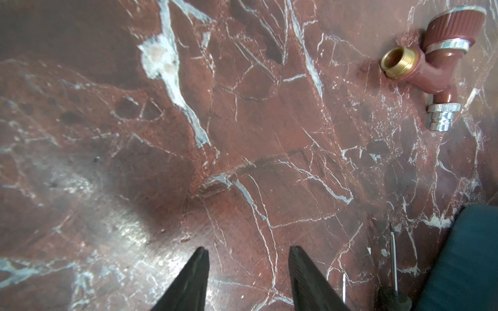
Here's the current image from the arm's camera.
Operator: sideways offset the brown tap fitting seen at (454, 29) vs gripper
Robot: 19.3 cm to the right
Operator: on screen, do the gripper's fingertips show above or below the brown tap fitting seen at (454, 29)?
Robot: below
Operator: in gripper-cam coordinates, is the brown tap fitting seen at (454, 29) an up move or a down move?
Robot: up
